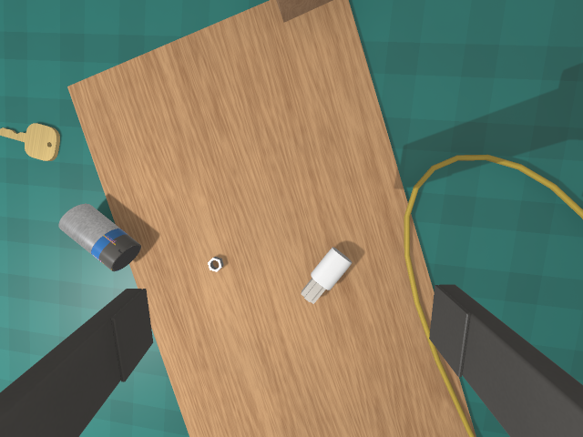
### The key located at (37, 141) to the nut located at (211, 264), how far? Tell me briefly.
Close to 17.1 centimeters.

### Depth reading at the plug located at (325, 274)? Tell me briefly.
The depth is 19.6 centimeters.

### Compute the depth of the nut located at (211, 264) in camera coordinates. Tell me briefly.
Roughly 21.7 centimeters from the viewpoint.

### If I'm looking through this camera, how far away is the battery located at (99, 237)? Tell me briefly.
That's 20.2 centimeters.

